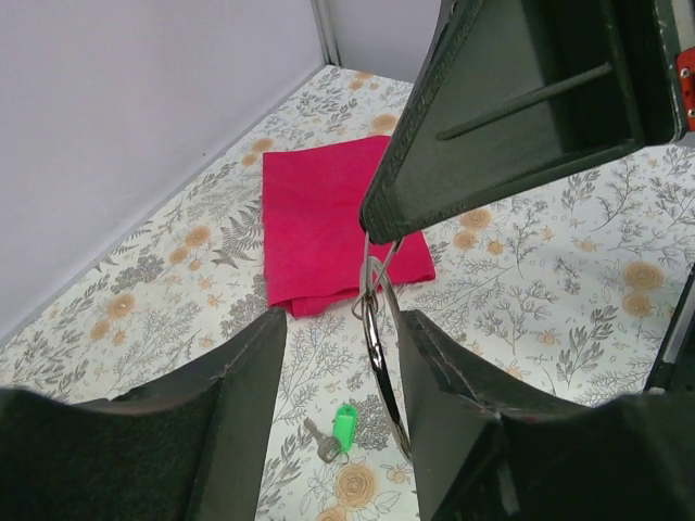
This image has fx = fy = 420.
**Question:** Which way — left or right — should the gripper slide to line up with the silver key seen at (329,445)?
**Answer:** left

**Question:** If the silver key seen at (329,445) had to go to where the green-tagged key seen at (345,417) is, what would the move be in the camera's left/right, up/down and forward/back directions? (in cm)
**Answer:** 1.6 to the right, 2.4 up, 1.3 forward

